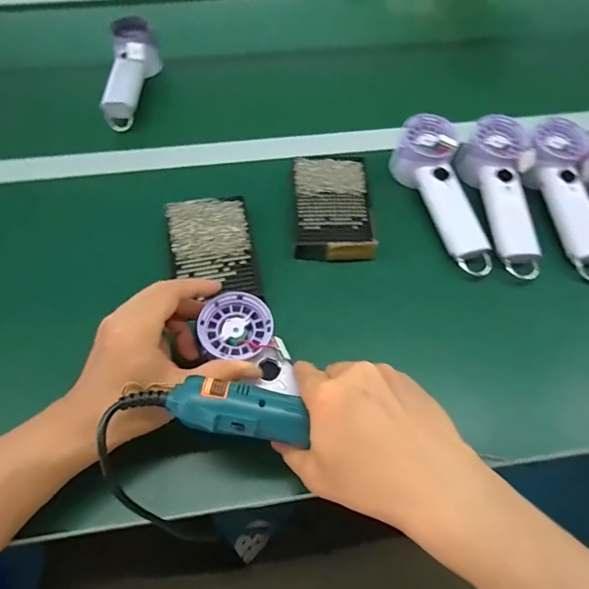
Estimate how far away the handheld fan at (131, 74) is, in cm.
62.0
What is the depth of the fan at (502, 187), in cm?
49.2
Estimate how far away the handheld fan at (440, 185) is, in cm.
49.6
